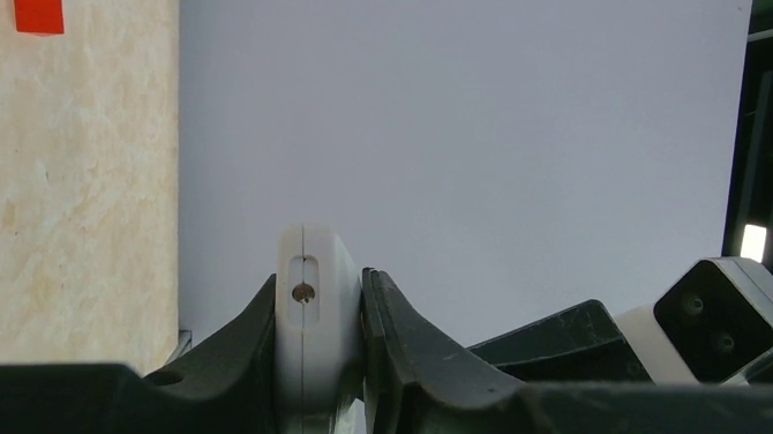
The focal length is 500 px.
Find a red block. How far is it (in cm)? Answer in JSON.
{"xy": [39, 15], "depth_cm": 35.6}
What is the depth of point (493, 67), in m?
0.821
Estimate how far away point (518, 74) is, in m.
0.822
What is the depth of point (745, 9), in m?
0.805
